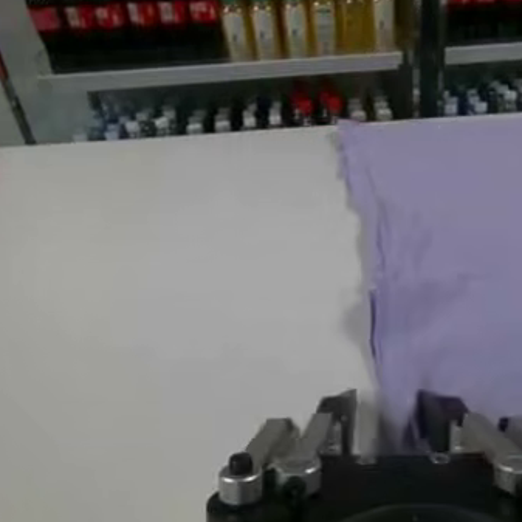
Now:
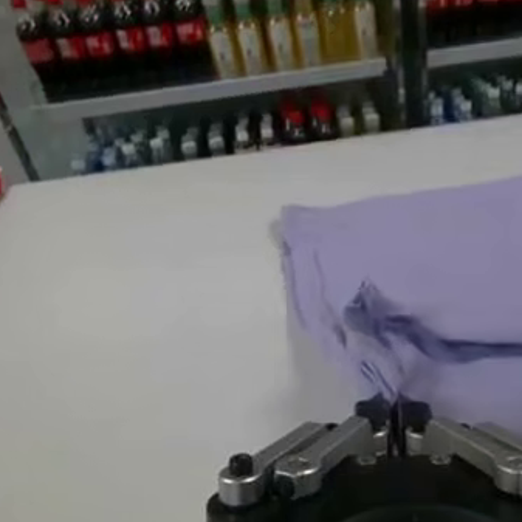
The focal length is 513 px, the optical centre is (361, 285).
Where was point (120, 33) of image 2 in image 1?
[130, 5]
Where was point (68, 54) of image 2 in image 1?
[76, 24]
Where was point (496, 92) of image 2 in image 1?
[513, 95]
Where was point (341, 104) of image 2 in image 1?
[353, 97]
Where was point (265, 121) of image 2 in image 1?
[274, 108]
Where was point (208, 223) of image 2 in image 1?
[203, 198]
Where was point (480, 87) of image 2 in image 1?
[497, 89]
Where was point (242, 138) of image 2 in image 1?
[249, 123]
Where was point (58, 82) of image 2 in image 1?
[64, 52]
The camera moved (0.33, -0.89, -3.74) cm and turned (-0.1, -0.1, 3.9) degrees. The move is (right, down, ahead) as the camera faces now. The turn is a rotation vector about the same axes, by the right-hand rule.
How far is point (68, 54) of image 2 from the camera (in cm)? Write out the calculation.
Match in image 1: (76, 24)
Lens distortion: small
Corrected for the turn = (76, 24) rotated by (0.1, 0.1, -3.9) degrees = (60, 43)
Disparity in y = 43 - 54 = -11 px
Pixels from centre = 43 - 285 = -242 px
Depth = (focal length × move down - pixels from centre × move ahead) / disparity = (513 × (-0.89) - (-242) × (-3.74)) / (-11) = (-456.57 - 905.08) / (-11) = -1361.65 / (-11) = 123.8 cm
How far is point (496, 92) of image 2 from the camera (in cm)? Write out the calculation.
Match in image 1: (513, 95)
Lens distortion: small
Corrected for the turn = (513, 95) rotated by (0.1, 0.1, -3.9) degrees = (501, 84)
Disparity in y = 84 - 92 = -8 px, too small to triangulate
Estimated depth ≈ 142.6 cm
